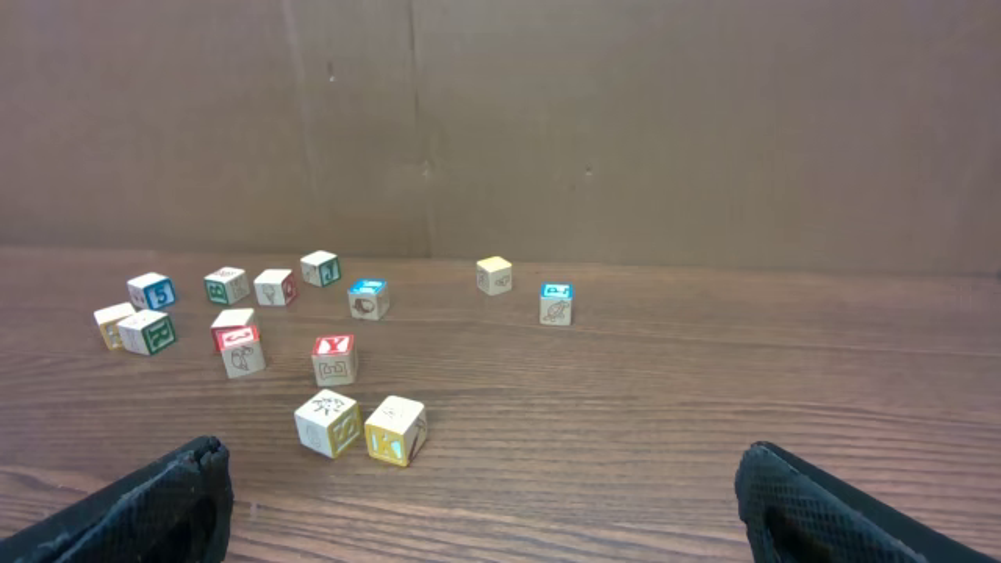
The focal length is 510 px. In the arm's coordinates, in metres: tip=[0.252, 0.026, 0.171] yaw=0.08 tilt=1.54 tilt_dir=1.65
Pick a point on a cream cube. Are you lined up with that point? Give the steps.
Cream cube: at (329, 416)
Spot straight below the gripper: below the image
Offset right in the image ~ -0.114 m
Offset up in the image ~ 0.191 m
Image right, in the arm's axes = (cos(yaw), sin(yaw)) = (cos(0.08), sin(0.08)) = (0.997, 0.080)
Image up, in the arm's axes = (-sin(yaw), cos(yaw)) = (-0.080, 0.997)
Move = offset right * image right + offset up * image up = -0.114 * (0.997, 0.080) + 0.191 * (-0.080, 0.997) = (-0.129, 0.181) m
New position = tip + move = (0.252, 0.026) + (-0.129, 0.181) = (0.123, 0.207) m
Distance to move = sqrt((-0.129)**2 + 0.181**2) = 0.222 m
Lined up (within 0.02 m)? 0.222 >= 0.02, so no
